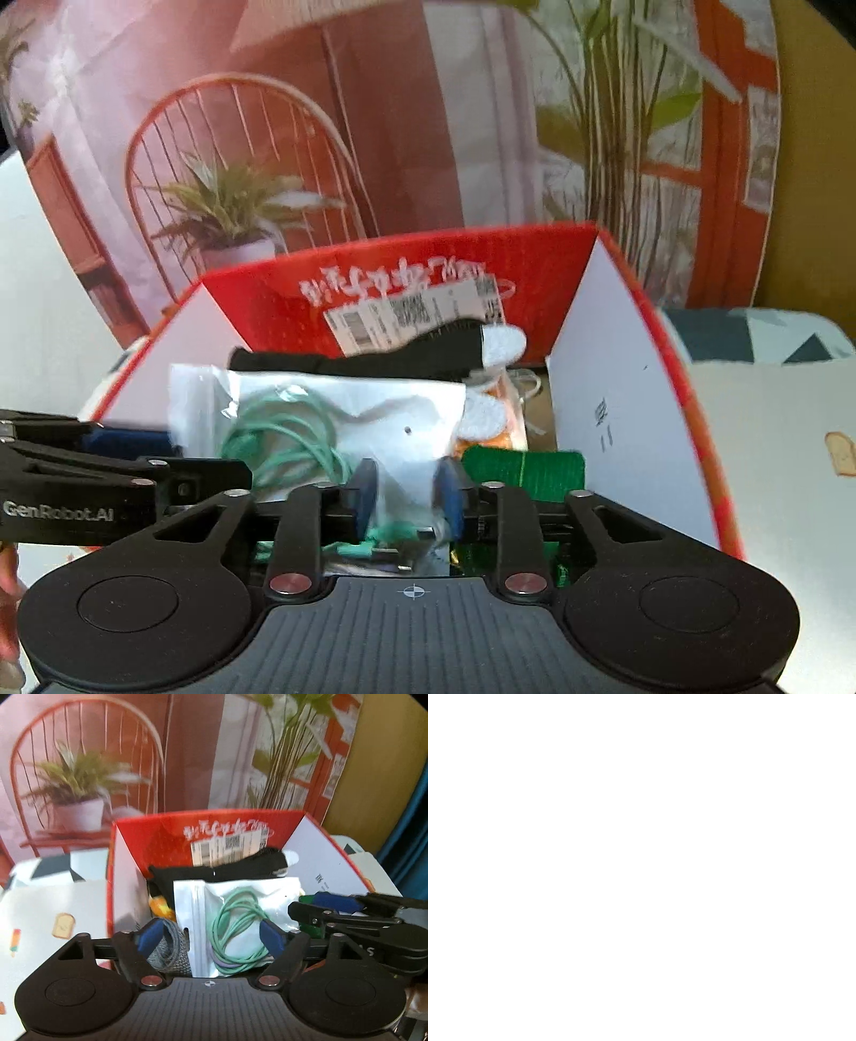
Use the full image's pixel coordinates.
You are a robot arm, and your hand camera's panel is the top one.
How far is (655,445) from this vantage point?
0.470ft

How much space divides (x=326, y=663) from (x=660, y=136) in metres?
0.49

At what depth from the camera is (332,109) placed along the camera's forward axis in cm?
38.2

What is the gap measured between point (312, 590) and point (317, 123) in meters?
0.48

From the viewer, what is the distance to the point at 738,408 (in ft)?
0.82

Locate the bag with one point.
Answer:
[374, 405]

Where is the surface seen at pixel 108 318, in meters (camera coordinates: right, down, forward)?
(-0.731, -0.134, 0.752)

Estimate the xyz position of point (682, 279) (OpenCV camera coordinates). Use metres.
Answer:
(0.347, -0.123, 0.423)

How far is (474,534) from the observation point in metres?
0.09

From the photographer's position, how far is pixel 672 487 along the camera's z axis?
0.407 feet

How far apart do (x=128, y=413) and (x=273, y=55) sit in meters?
0.41

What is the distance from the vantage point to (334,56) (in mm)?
333

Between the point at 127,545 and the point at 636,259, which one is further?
the point at 636,259

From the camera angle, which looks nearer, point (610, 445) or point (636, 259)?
point (610, 445)

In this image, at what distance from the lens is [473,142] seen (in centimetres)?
38.7

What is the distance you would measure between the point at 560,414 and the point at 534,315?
0.07m

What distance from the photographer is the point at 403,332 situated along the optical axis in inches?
12.11

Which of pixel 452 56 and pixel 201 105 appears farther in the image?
pixel 201 105
